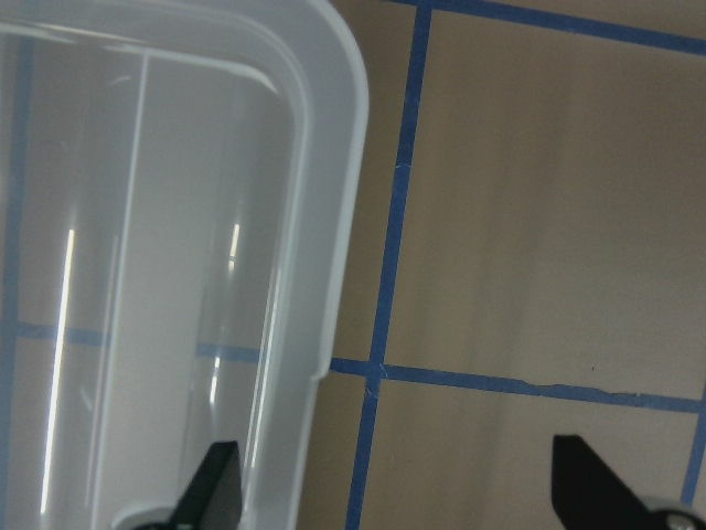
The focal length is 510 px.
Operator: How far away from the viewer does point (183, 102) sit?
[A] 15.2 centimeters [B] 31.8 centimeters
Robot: [B] 31.8 centimeters
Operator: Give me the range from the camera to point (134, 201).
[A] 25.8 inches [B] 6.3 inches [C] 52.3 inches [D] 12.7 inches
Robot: [D] 12.7 inches
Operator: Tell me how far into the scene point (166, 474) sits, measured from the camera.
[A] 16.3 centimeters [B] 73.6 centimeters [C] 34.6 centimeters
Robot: [C] 34.6 centimeters
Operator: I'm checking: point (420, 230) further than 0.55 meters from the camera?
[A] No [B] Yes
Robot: [A] No
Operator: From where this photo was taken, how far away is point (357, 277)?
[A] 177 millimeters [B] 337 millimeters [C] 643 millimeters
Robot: [B] 337 millimeters
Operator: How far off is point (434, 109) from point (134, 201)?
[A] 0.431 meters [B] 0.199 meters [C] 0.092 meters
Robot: [B] 0.199 meters
